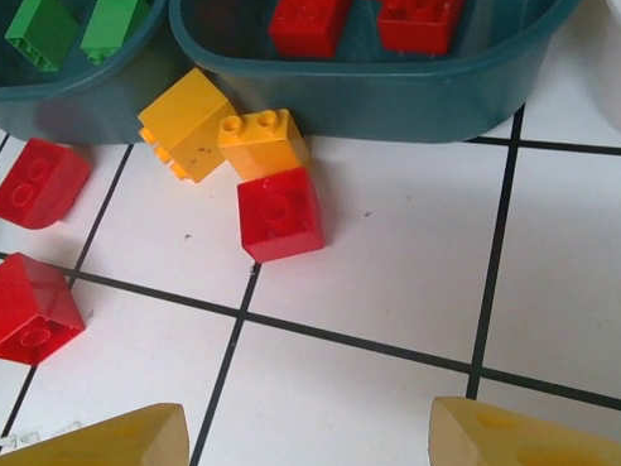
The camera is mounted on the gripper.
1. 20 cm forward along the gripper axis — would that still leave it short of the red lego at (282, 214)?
no
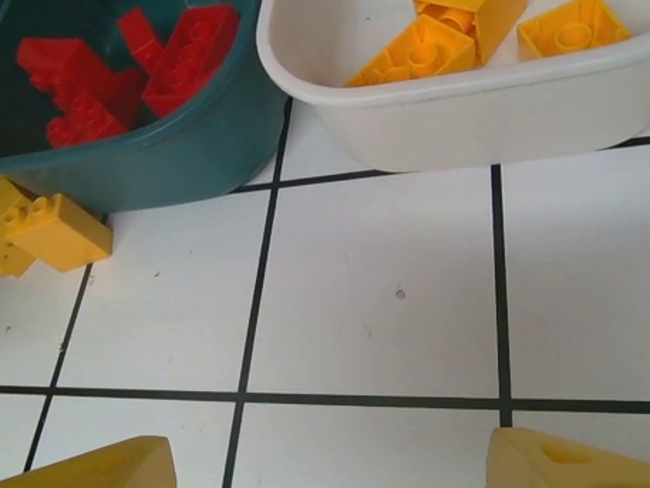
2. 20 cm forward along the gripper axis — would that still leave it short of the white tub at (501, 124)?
no
